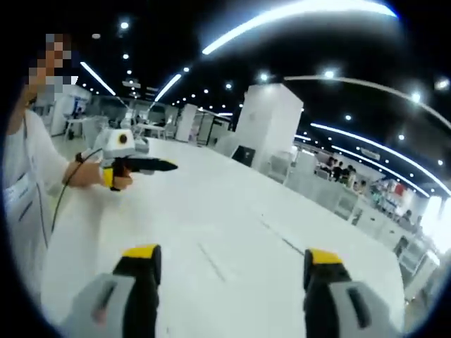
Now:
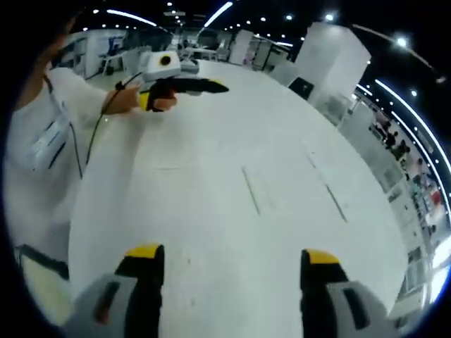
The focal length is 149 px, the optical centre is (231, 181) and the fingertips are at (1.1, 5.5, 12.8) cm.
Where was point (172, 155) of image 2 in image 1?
[132, 234]
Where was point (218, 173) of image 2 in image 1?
[178, 250]
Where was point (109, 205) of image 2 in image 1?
[79, 278]
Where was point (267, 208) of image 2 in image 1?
[230, 275]
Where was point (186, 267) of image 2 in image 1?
[166, 336]
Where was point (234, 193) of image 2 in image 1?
[195, 268]
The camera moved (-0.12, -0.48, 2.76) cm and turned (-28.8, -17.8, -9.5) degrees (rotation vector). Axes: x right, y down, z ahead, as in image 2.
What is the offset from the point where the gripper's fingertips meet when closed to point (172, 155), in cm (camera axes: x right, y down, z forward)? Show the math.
Same point in image 1: (132, 234)
Lens distortion: too large to triangulate
Estimated depth ~ 28.7 cm
Right of the camera ~ -12.3 cm
Down from the camera ~ -5.4 cm
Offset = (right, down, depth) - fingertips = (-12.3, -5.4, 28.7) - (1.1, 5.5, 12.8) = (-13.4, -10.9, 15.9) cm
Would closing now pinch that exact spot? no
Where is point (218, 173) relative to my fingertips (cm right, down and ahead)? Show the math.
Same point in image 1: (178, 250)
Lens distortion: too large to triangulate
Estimated depth ~ 29.5 cm
Right of the camera = (x - centre x) * depth / focal length = (218 - 231) * 29.5 / 149 = -2.6 cm
Down from the camera = (y - centre y) * depth / focal length = (173 - 181) * 29.5 / 149 = -1.6 cm
Offset = (right, down, depth) - fingertips = (-2.6, -1.6, 29.5) - (1.1, 5.5, 12.8) = (-3.7, -7.1, 16.7) cm
Would closing now pinch that exact spot? no
